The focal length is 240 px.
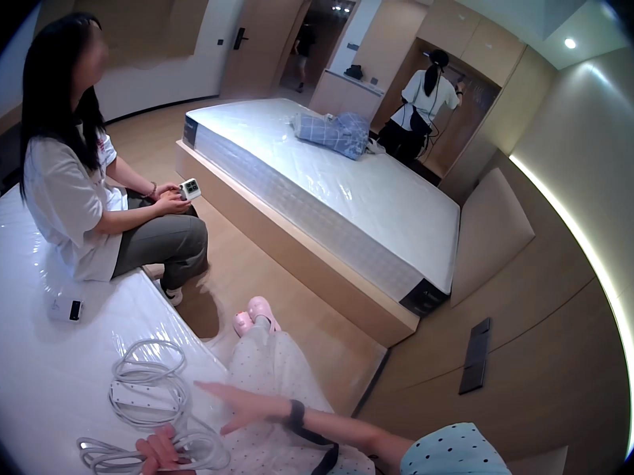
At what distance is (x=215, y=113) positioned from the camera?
144.3 cm

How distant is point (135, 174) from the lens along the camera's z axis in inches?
27.60

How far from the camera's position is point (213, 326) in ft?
3.418

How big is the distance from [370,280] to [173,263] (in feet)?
2.867

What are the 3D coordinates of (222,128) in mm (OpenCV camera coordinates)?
(-603, -699, 1358)

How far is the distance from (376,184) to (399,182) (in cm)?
24.0

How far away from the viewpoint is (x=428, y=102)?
1.638 m

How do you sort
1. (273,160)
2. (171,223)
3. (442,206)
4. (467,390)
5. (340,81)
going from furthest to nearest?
(340,81), (442,206), (273,160), (171,223), (467,390)

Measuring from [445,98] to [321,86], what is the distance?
1376 mm

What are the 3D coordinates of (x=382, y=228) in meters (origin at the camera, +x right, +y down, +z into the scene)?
(0.312, -0.045, 1.128)

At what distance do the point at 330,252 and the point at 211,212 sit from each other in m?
0.874

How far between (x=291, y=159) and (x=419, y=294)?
38.10 inches

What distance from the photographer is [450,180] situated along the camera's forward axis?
6.369ft

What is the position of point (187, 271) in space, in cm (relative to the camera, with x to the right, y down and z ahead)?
(-45.9, 11.7, 77.2)

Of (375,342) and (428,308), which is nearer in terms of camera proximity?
(428,308)

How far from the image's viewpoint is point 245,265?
1.323 metres

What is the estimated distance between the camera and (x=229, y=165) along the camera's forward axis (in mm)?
1357

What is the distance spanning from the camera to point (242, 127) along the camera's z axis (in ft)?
4.601

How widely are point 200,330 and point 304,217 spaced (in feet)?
2.490

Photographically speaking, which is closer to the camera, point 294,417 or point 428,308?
point 294,417

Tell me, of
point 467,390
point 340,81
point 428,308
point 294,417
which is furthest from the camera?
point 340,81

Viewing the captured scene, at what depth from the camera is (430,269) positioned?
1.054m
